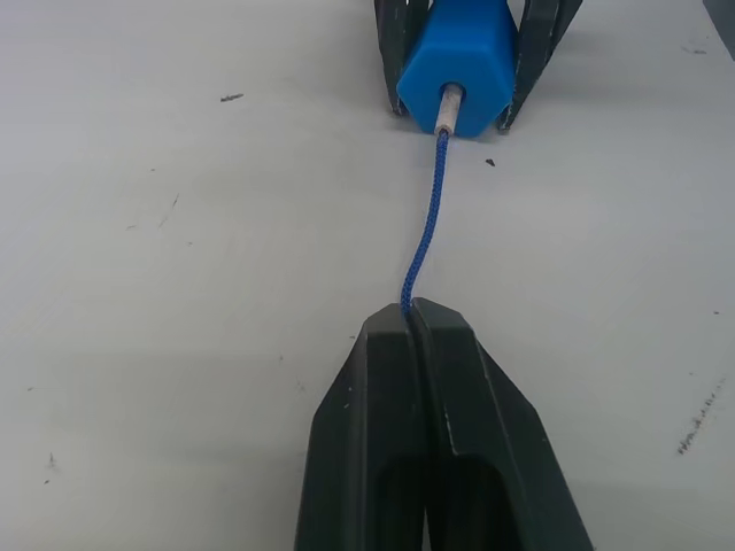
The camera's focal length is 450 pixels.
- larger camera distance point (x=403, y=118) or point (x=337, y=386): point (x=403, y=118)
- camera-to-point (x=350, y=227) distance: 117mm
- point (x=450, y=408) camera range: 62mm
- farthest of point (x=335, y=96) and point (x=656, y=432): point (x=335, y=96)
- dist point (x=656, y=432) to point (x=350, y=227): 81mm
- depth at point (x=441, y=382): 66mm
